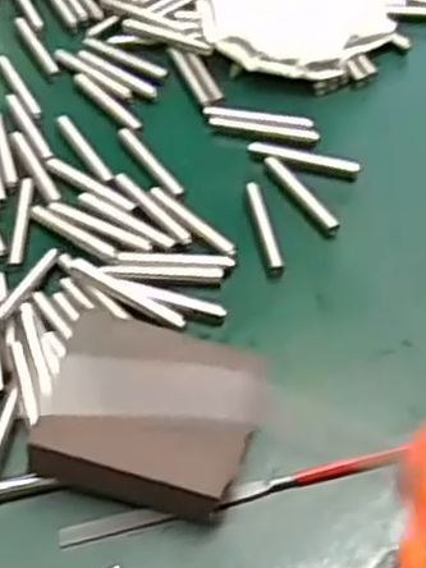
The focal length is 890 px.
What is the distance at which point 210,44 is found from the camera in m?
0.53

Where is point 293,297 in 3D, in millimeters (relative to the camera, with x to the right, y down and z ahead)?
(38, 7, 424)

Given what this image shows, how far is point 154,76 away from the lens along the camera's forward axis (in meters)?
0.53

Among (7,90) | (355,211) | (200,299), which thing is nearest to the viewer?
(200,299)

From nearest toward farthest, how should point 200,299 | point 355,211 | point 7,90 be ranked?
1. point 200,299
2. point 355,211
3. point 7,90

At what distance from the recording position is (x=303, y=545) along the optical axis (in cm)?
33.9

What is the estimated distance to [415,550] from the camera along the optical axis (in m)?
0.22

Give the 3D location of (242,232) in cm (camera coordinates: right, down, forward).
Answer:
(1.5, -2.5, 44.6)

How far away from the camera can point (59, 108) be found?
50.7cm

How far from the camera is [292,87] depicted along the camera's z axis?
0.53m

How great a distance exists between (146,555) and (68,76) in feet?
0.99

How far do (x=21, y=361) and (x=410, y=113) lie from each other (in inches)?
10.47

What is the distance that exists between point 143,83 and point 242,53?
0.191ft

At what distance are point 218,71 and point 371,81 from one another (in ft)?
0.29

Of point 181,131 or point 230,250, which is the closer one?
point 230,250

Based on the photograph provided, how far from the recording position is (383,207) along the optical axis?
0.46 metres

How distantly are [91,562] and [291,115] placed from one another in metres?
0.28

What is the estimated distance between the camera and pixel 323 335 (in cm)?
41.0

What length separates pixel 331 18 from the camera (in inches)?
20.88

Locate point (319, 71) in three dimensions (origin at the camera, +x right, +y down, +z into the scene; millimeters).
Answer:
(59, -119, 513)

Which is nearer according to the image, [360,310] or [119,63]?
[360,310]

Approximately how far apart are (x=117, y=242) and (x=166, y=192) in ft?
0.15

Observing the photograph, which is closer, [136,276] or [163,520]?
[163,520]
